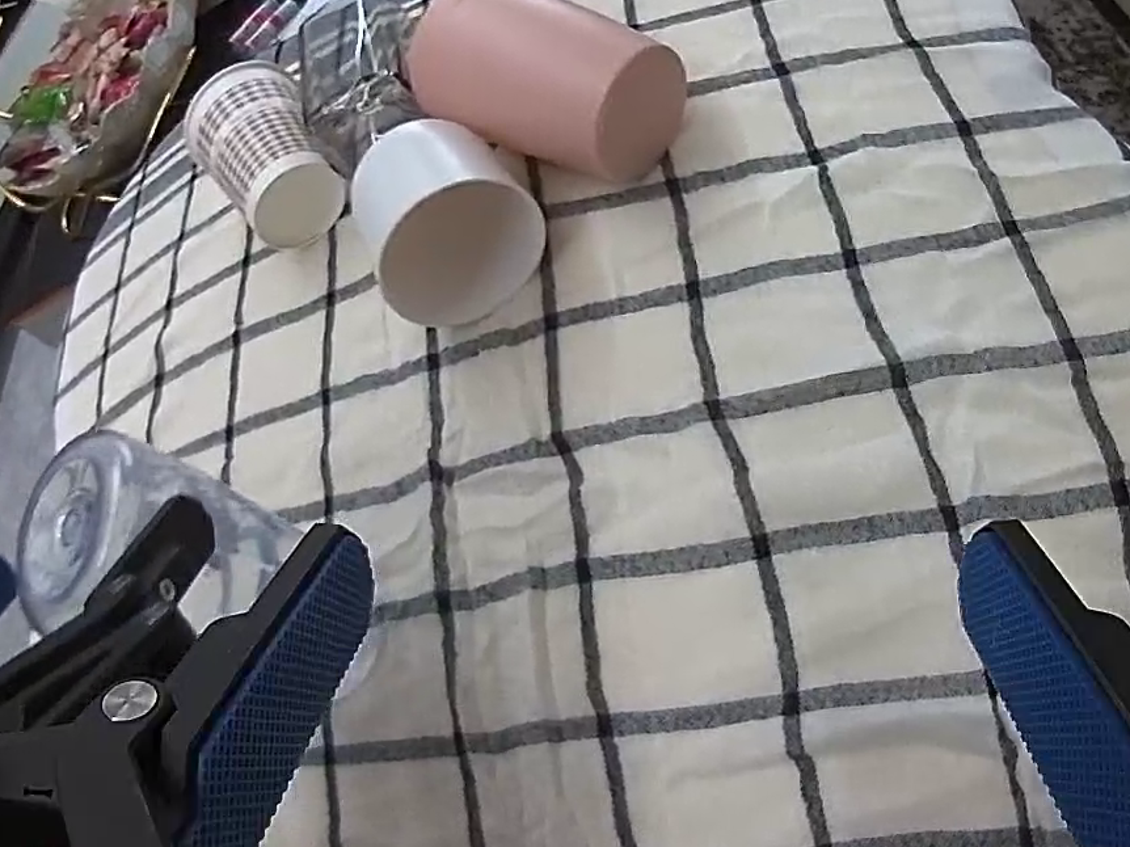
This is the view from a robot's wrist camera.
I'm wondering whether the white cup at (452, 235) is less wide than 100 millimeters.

yep

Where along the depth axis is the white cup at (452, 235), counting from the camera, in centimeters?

28.9 centimeters

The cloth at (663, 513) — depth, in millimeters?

256 millimeters

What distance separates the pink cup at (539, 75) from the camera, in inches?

11.7 inches

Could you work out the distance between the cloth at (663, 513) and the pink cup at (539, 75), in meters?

0.168 meters

